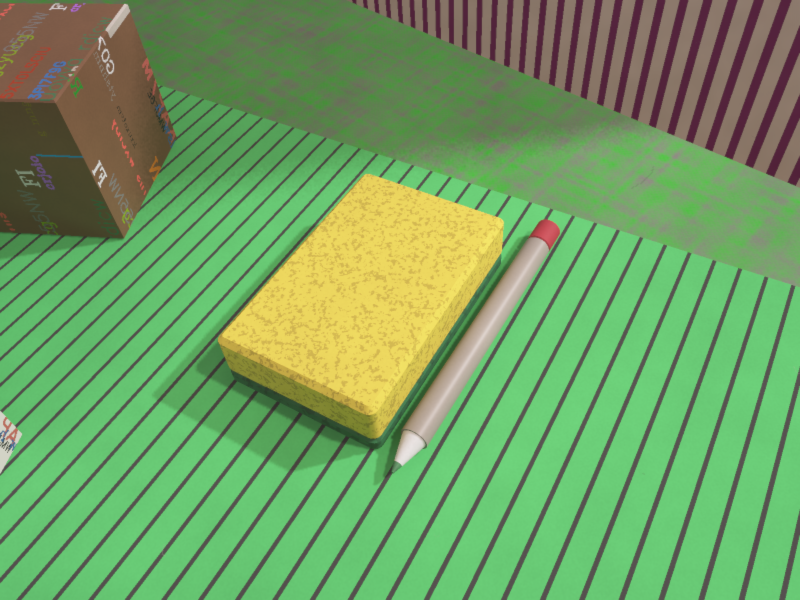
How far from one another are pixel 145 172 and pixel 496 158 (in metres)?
0.16

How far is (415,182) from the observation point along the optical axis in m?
0.32

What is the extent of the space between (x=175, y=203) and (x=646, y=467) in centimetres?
22.4

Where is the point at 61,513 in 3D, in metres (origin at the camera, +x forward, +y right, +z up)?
(0.228, -0.108, -0.068)

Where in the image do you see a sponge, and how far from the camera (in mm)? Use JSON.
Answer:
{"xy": [365, 307], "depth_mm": 243}

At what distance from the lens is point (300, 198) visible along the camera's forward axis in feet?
1.04

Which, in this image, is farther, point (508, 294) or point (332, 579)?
point (508, 294)

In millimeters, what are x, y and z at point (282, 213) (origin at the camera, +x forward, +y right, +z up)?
(312, -51, 38)

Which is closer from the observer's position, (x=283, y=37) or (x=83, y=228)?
(x=83, y=228)

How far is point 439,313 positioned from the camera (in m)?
0.24

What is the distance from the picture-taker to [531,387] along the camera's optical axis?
24.7 centimetres

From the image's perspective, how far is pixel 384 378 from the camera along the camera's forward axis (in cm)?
22.4

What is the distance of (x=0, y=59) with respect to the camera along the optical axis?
0.902 feet

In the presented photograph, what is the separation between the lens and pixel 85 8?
29.7 cm

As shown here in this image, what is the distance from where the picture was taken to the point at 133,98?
0.31m

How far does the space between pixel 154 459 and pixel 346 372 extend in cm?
7.3

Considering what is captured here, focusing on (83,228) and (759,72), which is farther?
(759,72)

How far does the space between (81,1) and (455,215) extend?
1.075ft
